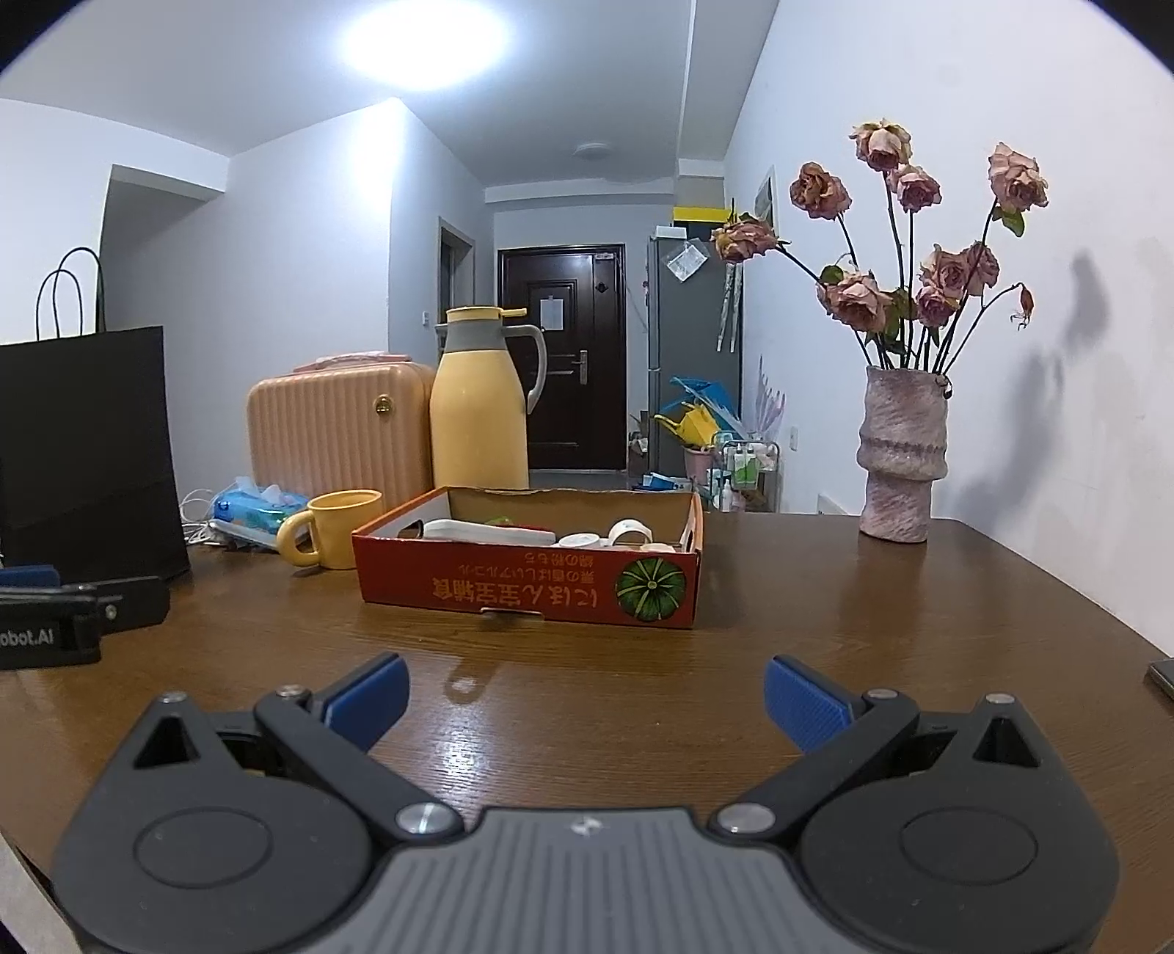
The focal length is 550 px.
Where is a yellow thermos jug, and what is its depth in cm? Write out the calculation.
Position in the image: (478, 402)
Edge pixels: (431, 394), (536, 401)
Span in pixels = √((536 − 431)² + (401 − 394)²) = 105 px
Physical span ≈ 14.8 cm
Distance from the camera = focal length × physical span ÷ span in pixels = 550 × 14.8 ÷ 105 = 77.5 cm
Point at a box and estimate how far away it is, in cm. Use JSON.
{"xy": [617, 584], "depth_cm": 45.6}
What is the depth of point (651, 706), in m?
0.353
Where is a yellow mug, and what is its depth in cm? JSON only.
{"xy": [332, 514], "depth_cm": 58.1}
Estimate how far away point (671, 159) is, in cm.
351.9
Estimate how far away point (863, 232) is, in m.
1.127
